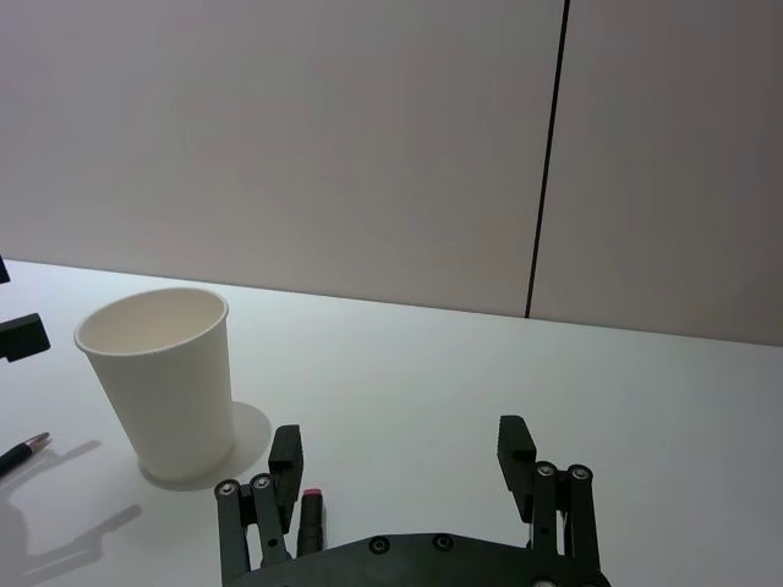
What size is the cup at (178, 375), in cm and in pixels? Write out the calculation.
Actual size ≈ 13.1 cm
Endpoints: (135, 293), (224, 461)
Apparent size = √((224 - 135)² + (461 - 293)²) = 190 px
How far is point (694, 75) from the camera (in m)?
0.375
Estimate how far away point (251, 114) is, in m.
0.487
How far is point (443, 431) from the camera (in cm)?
36.8
